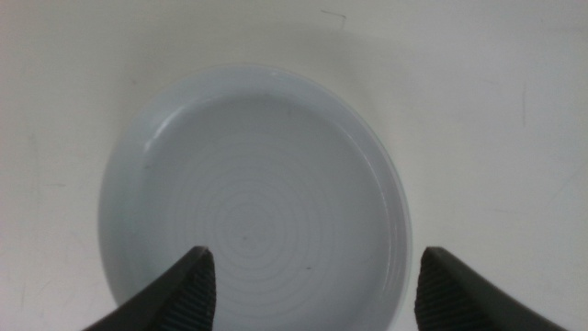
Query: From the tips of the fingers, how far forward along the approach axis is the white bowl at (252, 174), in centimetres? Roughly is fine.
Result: Still 12 centimetres.
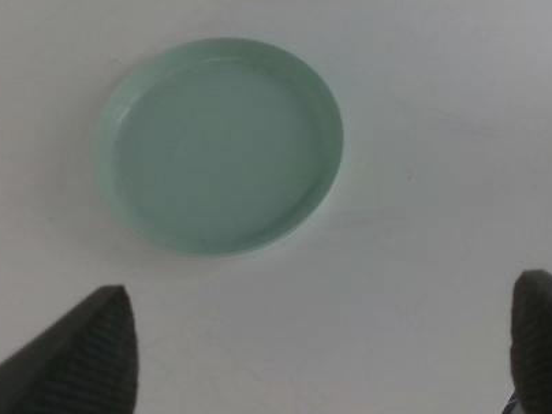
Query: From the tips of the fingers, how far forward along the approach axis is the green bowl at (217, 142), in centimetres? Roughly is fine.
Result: Still 37 centimetres.
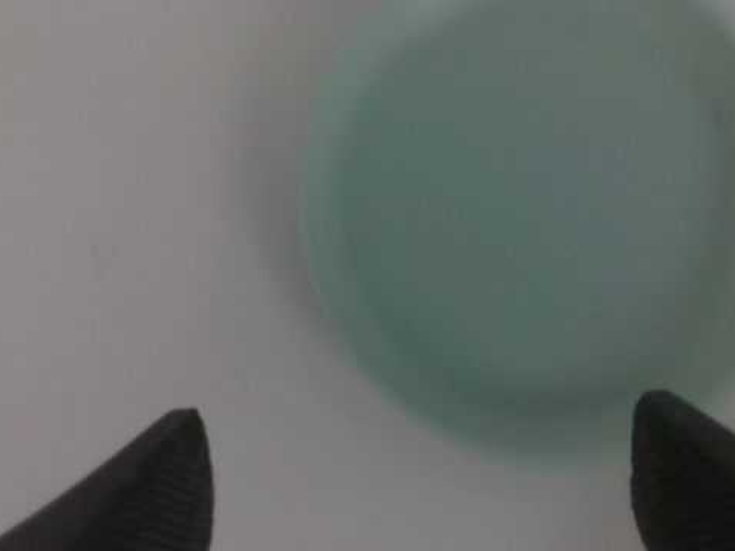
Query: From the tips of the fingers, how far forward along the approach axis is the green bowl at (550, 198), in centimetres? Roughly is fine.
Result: Still 17 centimetres.
